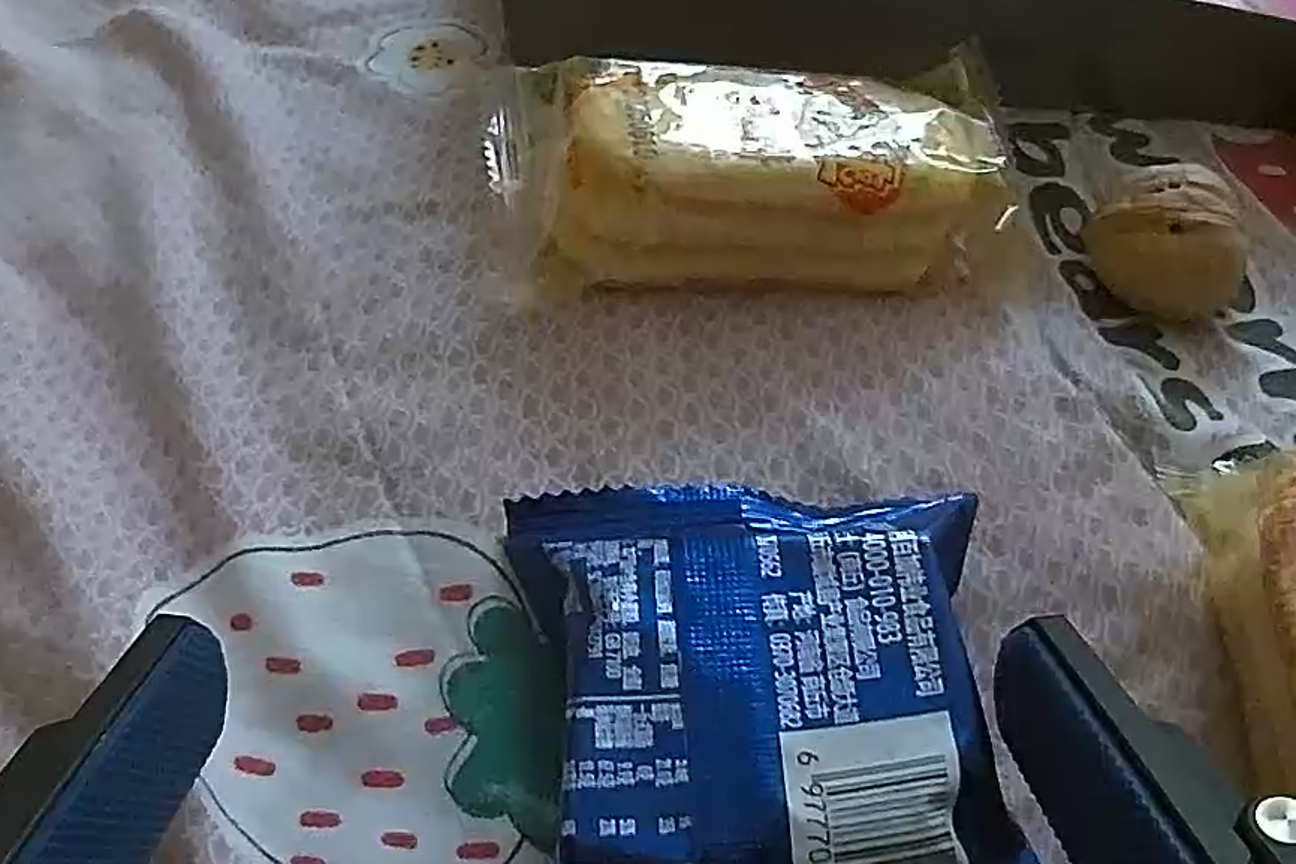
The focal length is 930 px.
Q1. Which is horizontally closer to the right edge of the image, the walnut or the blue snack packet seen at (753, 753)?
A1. The walnut.

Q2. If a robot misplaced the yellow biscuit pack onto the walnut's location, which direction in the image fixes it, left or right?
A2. Left.

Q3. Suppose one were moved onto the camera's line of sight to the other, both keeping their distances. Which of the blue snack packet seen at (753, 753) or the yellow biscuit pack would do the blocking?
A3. The blue snack packet.

